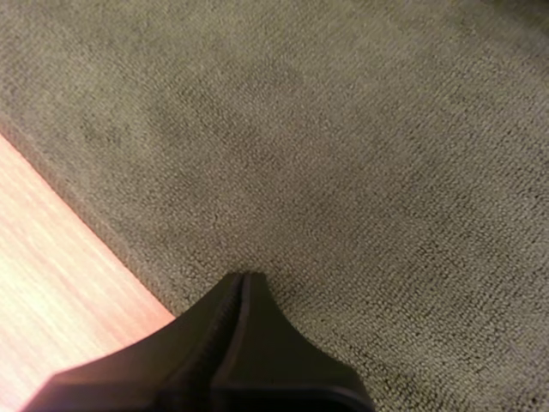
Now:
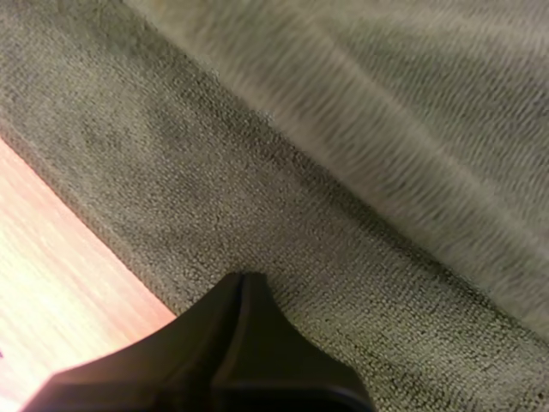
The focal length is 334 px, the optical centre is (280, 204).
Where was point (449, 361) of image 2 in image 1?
[443, 363]
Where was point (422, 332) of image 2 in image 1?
[417, 334]
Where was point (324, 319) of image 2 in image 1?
[320, 319]
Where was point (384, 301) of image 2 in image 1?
[380, 303]
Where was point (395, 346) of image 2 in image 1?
[390, 347]
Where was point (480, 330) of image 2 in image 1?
[474, 333]
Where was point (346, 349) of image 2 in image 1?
[341, 350]
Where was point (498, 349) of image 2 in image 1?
[491, 352]
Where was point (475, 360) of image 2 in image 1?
[468, 362]
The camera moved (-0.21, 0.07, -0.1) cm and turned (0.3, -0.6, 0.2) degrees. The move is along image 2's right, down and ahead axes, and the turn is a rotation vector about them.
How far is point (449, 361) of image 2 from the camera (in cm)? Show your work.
Match in image 1: (443, 363)
Lens distortion: small
Without the rotation = (443, 363) rotated by (-0.3, 0.6, -0.2) degrees = (448, 365)
Shift in y = 365 - 361 = 4 px, too small to triangulate
Depth ~ 15.9 cm
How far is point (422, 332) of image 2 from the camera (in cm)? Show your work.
Match in image 1: (417, 334)
Lens distortion: small
Without the rotation = (417, 334) rotated by (-0.3, 0.6, -0.2) degrees = (422, 336)
Shift in y = 336 - 332 = 4 px, too small to triangulate
Depth ~ 16.1 cm
